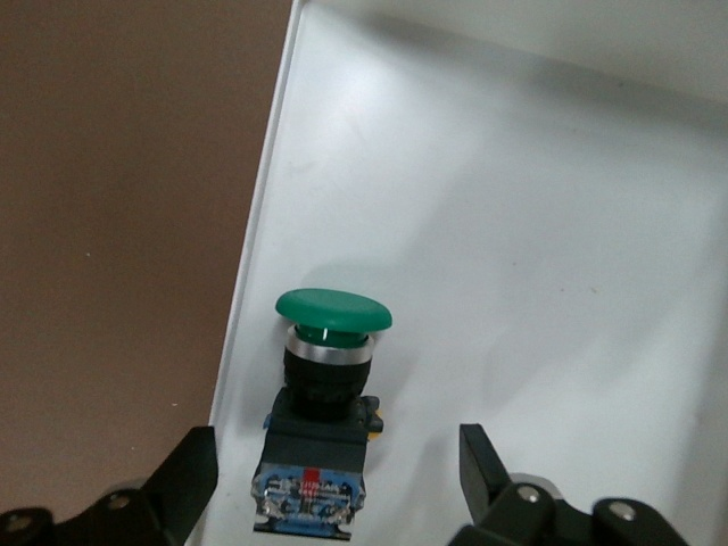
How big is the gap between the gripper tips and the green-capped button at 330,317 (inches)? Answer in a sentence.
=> Distance is 2.2 inches.
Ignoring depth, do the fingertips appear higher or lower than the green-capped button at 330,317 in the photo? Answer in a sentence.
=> The fingertips are lower in the photo.
